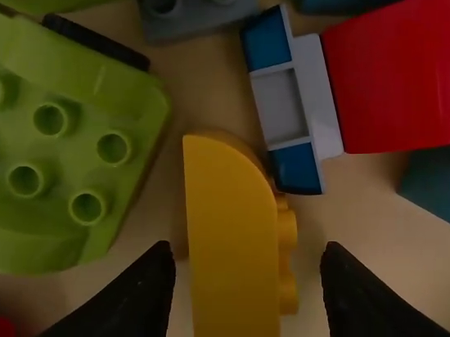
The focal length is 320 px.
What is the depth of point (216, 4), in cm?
8.4
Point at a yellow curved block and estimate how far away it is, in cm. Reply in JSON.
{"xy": [231, 231], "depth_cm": 6.7}
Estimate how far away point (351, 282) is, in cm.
7.0
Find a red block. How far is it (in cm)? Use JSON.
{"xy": [414, 67], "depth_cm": 6.9}
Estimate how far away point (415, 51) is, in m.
0.069
